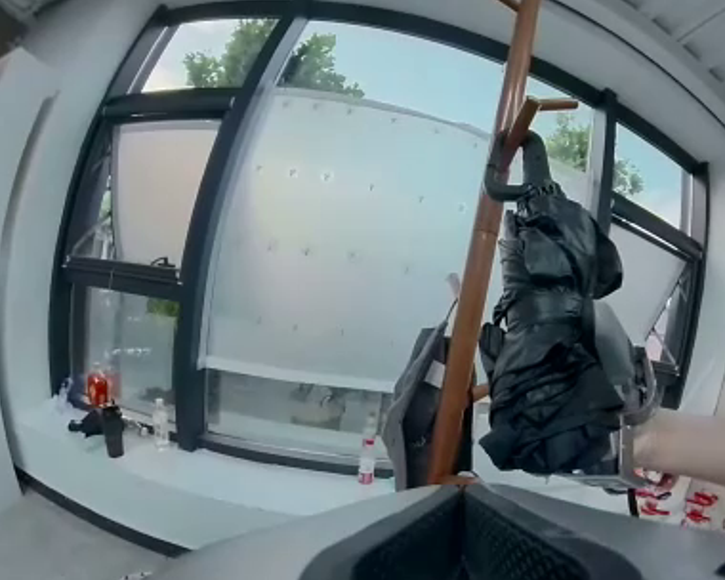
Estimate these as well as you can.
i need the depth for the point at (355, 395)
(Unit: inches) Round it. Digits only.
49
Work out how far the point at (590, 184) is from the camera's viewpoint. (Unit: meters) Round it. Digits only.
1.12
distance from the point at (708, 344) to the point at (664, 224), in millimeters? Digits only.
795
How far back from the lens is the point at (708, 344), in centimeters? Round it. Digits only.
86
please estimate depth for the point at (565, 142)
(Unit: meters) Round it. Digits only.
1.20
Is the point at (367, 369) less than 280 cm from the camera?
yes
